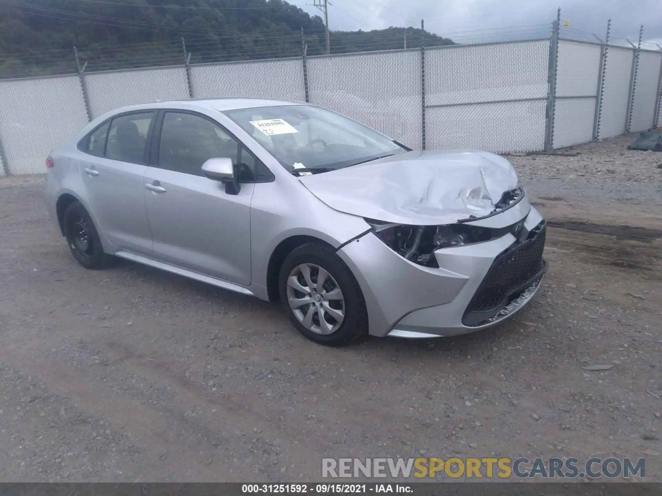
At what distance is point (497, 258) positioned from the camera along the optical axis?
132 inches

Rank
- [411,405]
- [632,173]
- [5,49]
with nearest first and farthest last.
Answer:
[411,405] < [632,173] < [5,49]

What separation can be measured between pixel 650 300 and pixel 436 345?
1.79m

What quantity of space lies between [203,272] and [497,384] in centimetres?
237

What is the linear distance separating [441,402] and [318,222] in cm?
132

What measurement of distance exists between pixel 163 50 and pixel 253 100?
42.8ft

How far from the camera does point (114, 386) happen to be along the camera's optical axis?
349 centimetres

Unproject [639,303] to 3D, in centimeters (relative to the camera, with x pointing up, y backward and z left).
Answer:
(-42, -415, -232)

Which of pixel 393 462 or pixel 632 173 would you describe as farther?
pixel 632 173

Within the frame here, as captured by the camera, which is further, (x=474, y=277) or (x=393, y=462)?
(x=474, y=277)

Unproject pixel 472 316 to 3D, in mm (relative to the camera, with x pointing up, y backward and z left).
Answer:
(-419, -3383, -868)

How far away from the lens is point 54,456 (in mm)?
2846

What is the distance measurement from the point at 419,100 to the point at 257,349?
10.2 m

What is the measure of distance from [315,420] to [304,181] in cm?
157

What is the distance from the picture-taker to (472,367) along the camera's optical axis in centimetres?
346

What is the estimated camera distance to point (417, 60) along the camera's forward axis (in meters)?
12.6

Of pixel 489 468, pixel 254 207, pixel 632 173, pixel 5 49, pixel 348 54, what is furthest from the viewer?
pixel 5 49

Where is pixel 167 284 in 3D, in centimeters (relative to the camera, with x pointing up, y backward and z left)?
(-34, -519, 154)

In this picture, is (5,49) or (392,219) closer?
(392,219)

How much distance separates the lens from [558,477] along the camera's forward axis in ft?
8.34

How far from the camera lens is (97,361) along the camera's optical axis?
12.5ft

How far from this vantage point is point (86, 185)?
17.3 ft

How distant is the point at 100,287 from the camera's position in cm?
522
